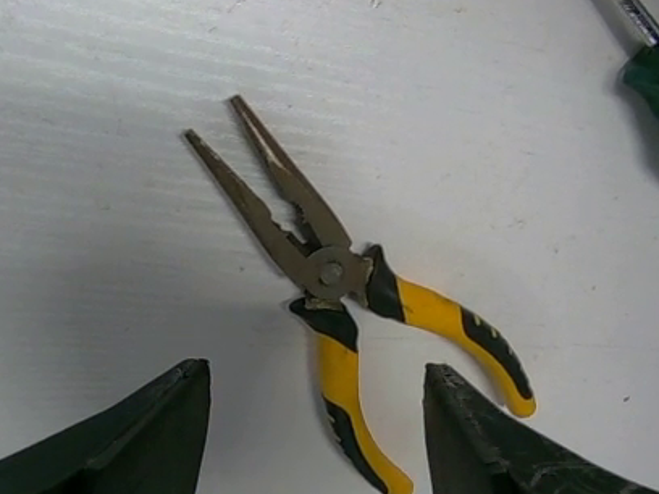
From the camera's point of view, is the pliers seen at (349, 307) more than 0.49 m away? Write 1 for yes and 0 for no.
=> 0
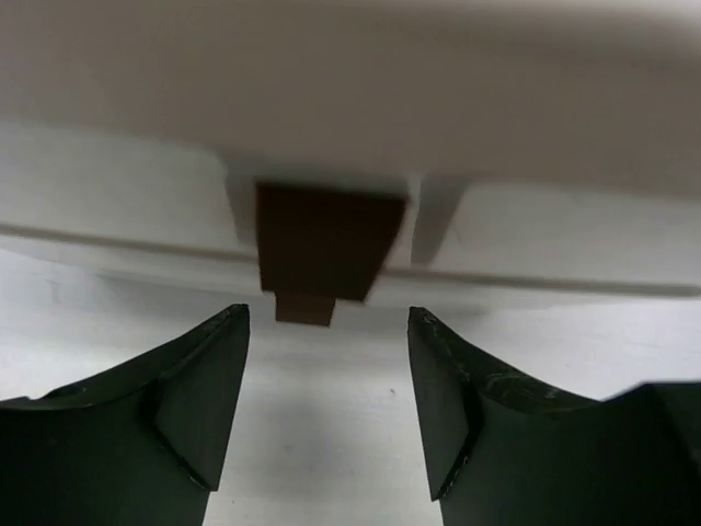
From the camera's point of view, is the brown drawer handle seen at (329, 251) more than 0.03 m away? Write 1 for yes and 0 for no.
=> 1
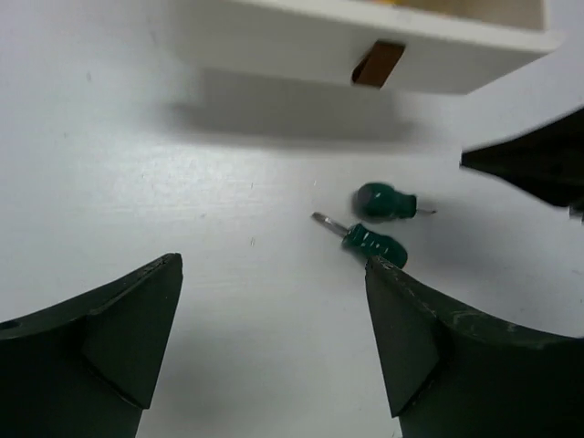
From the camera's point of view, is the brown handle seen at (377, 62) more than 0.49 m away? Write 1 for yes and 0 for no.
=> 0
